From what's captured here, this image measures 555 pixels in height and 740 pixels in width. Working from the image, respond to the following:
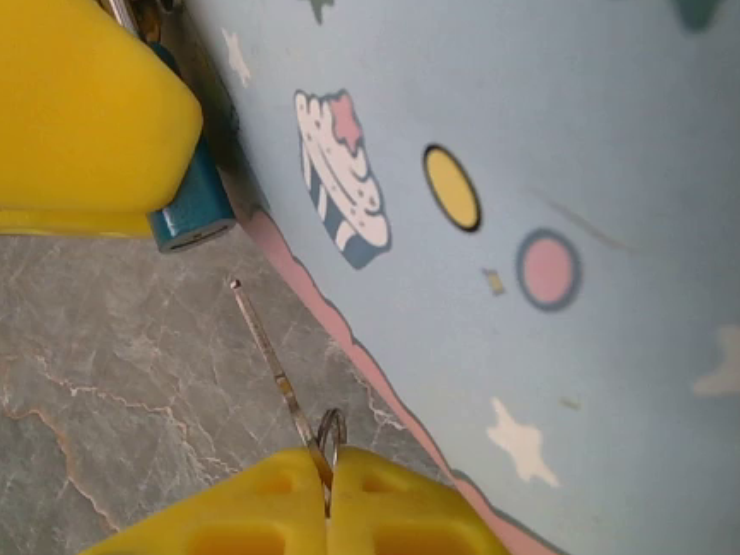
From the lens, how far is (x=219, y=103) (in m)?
0.09

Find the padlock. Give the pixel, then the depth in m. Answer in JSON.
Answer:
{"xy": [188, 209], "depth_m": 0.083}

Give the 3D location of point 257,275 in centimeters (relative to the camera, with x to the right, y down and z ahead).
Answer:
(-3.6, -0.1, 21.3)

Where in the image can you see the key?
(277, 362)

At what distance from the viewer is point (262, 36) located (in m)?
0.07

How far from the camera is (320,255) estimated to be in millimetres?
74

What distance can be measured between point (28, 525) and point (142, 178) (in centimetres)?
19.2

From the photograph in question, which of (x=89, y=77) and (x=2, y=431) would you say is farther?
(x=2, y=431)

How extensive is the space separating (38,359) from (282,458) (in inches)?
7.93

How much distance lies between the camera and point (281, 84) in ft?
0.22

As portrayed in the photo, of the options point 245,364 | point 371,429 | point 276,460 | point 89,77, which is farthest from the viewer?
point 245,364

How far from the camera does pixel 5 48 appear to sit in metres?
0.06

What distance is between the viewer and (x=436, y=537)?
0.07 m

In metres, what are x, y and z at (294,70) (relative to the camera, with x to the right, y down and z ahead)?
(-0.007, -0.020, 0.063)

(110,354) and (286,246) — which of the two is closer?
(286,246)

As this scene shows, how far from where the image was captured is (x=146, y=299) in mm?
235

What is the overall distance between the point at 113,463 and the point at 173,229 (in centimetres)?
15.6

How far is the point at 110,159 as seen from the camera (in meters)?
0.07

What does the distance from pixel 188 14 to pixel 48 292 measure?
0.22 metres
